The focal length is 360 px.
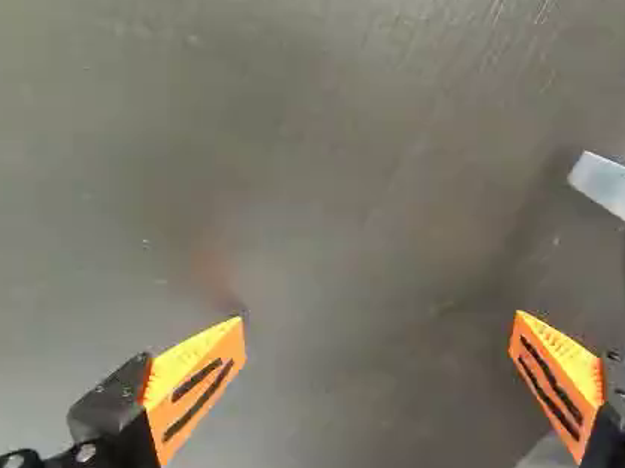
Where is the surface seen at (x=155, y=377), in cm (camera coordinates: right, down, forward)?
(-5.5, 5.1, 13.5)

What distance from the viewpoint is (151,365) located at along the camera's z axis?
0.141 meters

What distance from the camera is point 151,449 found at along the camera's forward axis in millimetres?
123

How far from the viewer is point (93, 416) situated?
0.116 meters

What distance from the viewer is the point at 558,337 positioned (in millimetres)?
135

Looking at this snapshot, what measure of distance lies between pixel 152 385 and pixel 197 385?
0.079 ft

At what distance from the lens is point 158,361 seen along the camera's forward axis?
147 mm

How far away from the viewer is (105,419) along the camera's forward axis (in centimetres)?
11.3

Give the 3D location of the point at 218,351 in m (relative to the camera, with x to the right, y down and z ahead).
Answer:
(-0.041, 0.053, 0.167)

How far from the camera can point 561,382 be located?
12.1 centimetres

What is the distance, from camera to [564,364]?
0.398 feet

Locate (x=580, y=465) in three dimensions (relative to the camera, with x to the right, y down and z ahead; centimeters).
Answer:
(9.2, 8.0, 10.6)

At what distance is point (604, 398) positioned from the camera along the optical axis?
0.103 metres

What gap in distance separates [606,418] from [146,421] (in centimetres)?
14.6
